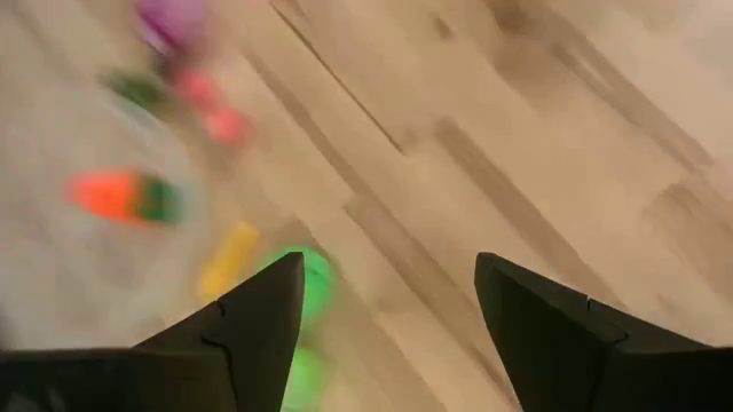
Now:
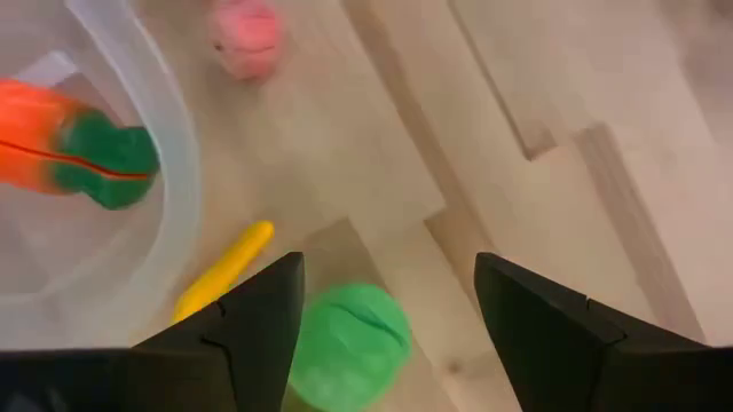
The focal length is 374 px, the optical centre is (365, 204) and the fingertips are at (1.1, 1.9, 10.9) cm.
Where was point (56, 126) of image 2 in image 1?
[143, 188]
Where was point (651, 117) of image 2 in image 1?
[484, 108]
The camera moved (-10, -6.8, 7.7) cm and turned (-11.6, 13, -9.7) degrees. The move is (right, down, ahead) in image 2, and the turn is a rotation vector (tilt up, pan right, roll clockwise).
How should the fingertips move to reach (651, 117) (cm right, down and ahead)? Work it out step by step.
Match in image 1: (484, 108)
Lens distortion: small
Without the rotation = (484, 108) rotated by (11.6, -13, 9.7) degrees = (421, 45)
Shift in x = 421 − 651 = -230 px
Pixels from centre = 421 − 365 = 56 px
Depth = (focal length × move right − pixels from centre × move ahead) ÷ shift = (374 × (-10) − 56 × 7.7) ÷ (-230) = (-3740 − 431.2) ÷ (-230) = -4171.2 ÷ (-230) = 18.1 cm
Right of the camera ≈ 14.0 cm
Down from the camera ≈ -4.3 cm
Offset = (right, down, depth) − fingertips = (14.0, -4.3, 18.1) − (1.1, 1.9, 10.9) = (12.9, -6.2, 7.2) cm
Between the fingers? no
